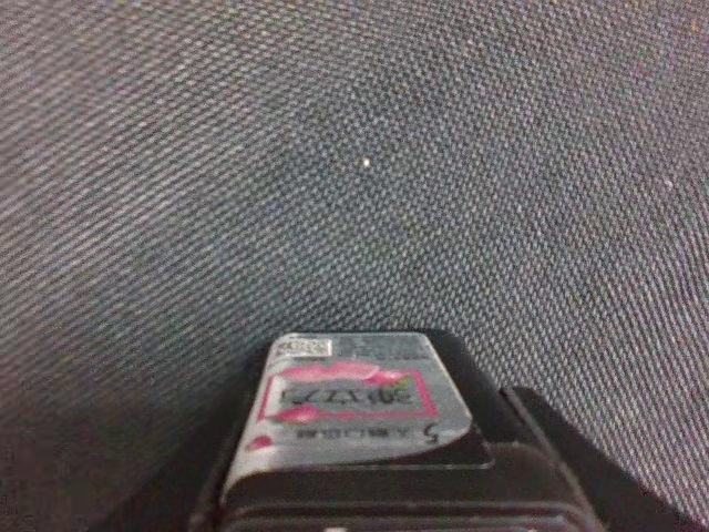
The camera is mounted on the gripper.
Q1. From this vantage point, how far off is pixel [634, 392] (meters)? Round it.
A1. Maybe 0.17 m.

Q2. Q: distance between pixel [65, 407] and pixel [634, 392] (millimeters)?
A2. Close to 135 mm.

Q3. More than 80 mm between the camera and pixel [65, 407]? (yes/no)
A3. Yes.

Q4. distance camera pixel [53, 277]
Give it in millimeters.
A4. Its depth is about 148 mm.

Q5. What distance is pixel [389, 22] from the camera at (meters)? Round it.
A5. About 0.15 m from the camera.

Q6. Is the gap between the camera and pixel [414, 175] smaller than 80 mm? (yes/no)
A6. No.

